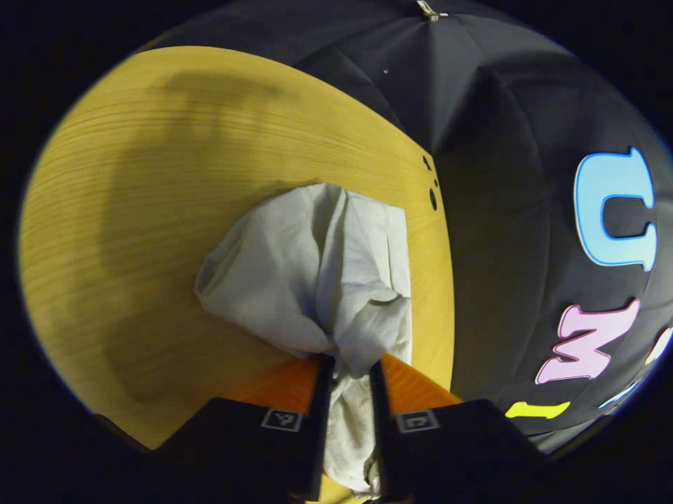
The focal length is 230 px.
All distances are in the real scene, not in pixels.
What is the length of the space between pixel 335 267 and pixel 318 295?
0.02 meters

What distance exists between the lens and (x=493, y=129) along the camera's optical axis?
0.38 metres

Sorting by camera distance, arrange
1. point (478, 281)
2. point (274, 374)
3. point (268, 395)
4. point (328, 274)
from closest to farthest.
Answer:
point (268, 395), point (274, 374), point (328, 274), point (478, 281)

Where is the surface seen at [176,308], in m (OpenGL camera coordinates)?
(-0.067, -0.026, -0.073)

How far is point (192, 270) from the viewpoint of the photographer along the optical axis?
8.1 cm

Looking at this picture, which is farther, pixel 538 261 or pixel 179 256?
pixel 538 261

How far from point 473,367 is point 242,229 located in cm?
82.5

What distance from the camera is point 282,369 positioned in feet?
0.34

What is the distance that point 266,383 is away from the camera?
0.280 feet

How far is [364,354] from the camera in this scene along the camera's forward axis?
0.11 metres

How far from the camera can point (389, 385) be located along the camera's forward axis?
0.282 feet

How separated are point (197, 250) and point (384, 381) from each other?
0.11 metres

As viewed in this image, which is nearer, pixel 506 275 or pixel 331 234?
pixel 331 234

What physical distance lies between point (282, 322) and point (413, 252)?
26.4 centimetres

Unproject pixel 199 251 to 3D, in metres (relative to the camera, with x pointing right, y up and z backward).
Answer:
(-0.059, 0.000, -0.084)

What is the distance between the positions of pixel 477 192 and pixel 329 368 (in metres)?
0.59

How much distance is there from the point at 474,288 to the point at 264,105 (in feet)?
2.19

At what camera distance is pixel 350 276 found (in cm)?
13.1

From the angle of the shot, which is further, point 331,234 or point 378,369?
point 331,234

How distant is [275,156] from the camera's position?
118 millimetres

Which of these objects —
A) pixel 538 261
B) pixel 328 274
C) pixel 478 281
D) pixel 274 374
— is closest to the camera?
pixel 274 374

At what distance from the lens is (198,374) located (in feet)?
0.24

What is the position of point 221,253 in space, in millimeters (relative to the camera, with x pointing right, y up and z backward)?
(-51, 0, -89)
